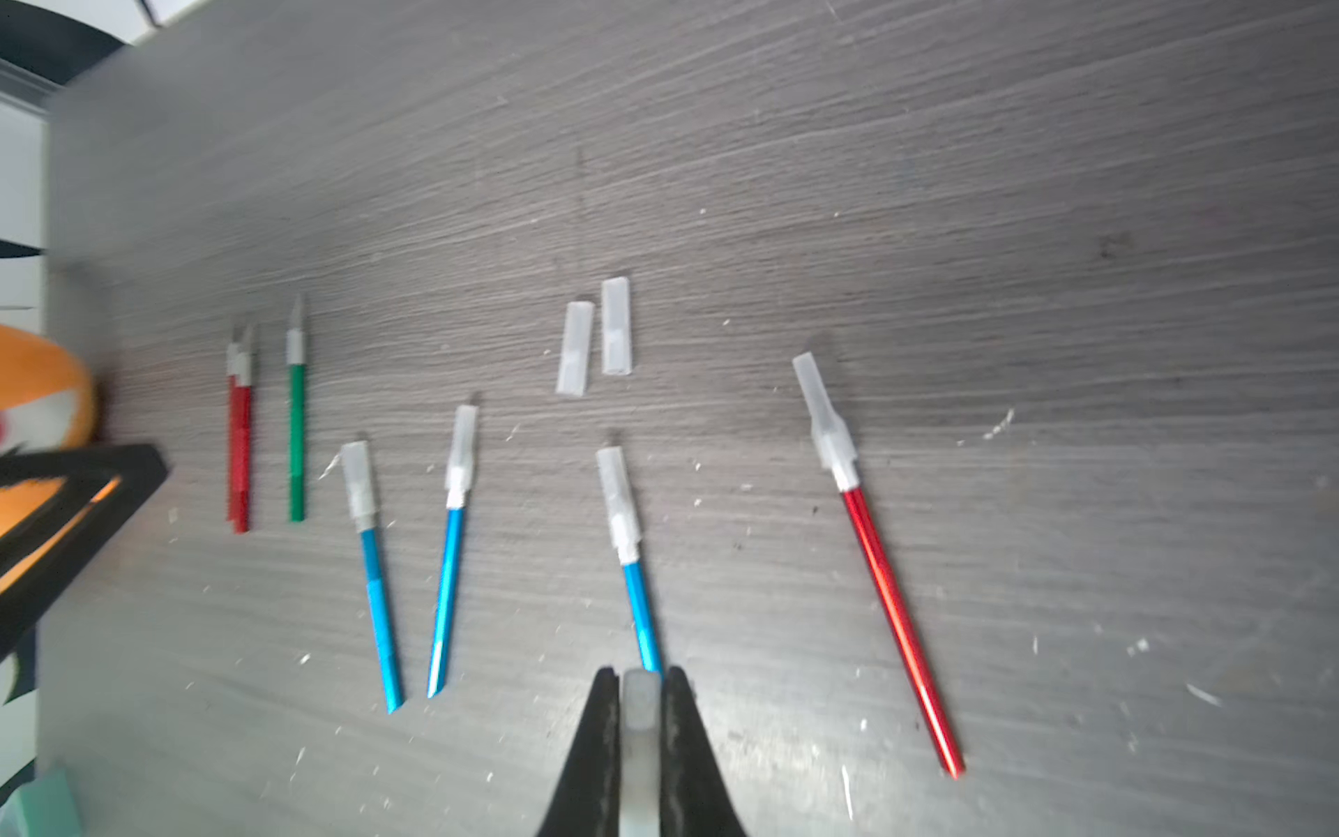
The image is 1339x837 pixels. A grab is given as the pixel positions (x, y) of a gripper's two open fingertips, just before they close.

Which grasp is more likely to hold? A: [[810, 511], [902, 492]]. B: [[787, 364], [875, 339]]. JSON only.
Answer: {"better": "A", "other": "off_balance"}

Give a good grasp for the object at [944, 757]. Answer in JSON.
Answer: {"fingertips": [[835, 564], [918, 539]]}

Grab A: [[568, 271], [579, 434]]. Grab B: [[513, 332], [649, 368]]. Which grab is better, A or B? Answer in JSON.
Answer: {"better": "A", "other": "blocked"}

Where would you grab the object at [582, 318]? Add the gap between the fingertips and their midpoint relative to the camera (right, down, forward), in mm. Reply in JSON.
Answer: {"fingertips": [[570, 437], [582, 261]], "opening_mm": 80, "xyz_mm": [-34, -33, 227]}

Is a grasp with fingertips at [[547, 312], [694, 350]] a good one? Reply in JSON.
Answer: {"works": false, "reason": "slips"}

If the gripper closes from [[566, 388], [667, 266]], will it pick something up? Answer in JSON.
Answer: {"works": false, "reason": "slips"}

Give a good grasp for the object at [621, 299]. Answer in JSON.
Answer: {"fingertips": [[594, 247], [637, 418]]}

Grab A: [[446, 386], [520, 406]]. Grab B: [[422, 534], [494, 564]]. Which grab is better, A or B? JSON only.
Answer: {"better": "B", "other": "slips"}

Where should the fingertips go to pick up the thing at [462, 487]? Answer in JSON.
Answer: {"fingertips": [[437, 547], [477, 559]]}

